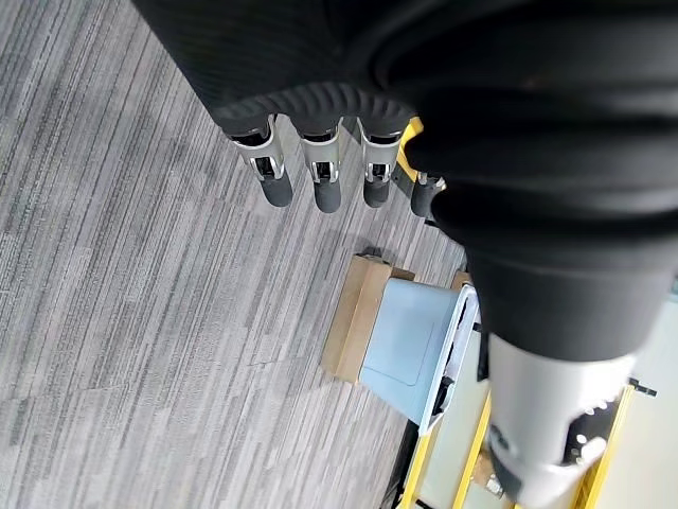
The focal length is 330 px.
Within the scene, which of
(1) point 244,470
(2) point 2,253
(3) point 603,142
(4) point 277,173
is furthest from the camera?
(1) point 244,470

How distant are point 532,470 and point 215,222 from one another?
26.36 inches

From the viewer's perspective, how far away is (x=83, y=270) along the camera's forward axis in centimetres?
50.3

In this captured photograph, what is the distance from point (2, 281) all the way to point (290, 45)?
0.57m

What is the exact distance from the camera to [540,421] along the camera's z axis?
0.07 meters

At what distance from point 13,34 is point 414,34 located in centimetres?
56.8

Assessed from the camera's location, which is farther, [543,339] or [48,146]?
[48,146]

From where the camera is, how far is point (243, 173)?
0.67m

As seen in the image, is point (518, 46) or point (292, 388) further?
point (292, 388)

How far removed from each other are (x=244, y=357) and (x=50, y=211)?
0.49 meters

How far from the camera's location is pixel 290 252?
0.85 m

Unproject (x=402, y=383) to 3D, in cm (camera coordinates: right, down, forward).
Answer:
(16.0, 31.6, 95.6)

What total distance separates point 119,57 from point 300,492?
1338 mm

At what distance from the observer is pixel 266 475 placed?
102.6 centimetres

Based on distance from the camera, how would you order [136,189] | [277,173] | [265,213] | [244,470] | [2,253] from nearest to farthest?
[277,173]
[2,253]
[136,189]
[265,213]
[244,470]

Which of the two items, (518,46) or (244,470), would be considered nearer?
(518,46)

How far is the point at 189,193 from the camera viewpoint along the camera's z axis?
1.951 ft

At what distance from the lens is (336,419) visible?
4.166ft

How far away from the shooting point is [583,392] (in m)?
0.06

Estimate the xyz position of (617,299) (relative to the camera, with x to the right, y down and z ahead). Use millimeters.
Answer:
(43, 4, 53)

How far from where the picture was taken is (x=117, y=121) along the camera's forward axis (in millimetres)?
483

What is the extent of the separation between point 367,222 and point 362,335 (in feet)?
1.20

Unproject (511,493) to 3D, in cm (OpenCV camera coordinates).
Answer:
(3.8, 5.1, 7.6)
